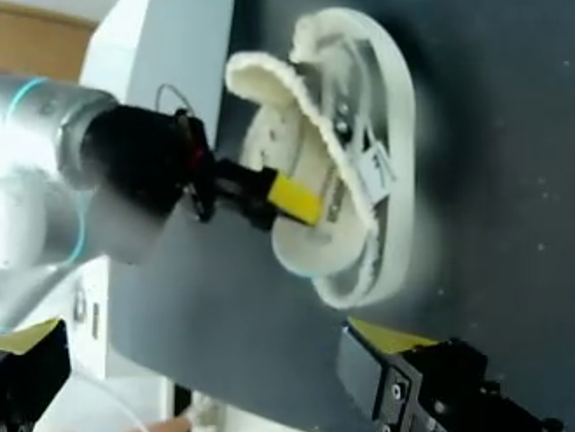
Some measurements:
(1) Measured from the camera, is point (488, 13) farther than point (353, 364)?
Solution: yes
(2) So which is further, point (126, 209) or point (271, 39)? Tell me briefly.
Solution: Point (271, 39).
(3) Give me the depth of point (399, 310). I need it in centimetres. A rough figure will do. Tell me briefly.
Solution: About 28 cm from the camera.
(4) What distance separates point (332, 109) from the camera, in centimetres? A rough figure will do. Tell me briefly.
Solution: Depth: 23 cm.
(5) What's the distance to point (311, 429) from the camera position, in centimetres? A rough figure will do. Tell me briefly.
Solution: Approximately 32 cm.
(6) What is the true 3D distance from point (311, 429) to point (271, 39), in centimetres? A rough figure will do. Tell me briefly.
Solution: Roughly 45 cm in a straight line.
(7) Give an estimate of the distance between point (353, 364) and point (399, 310). I need it in centimetres. A rough figure will do. Tell me briefly.
Solution: Approximately 20 cm.
(8) Report the point-to-point distance between point (488, 13) and point (332, 109). I need it in centimetres. A rough figure will do. Answer in a sentence.
Solution: I'd say 17 cm.
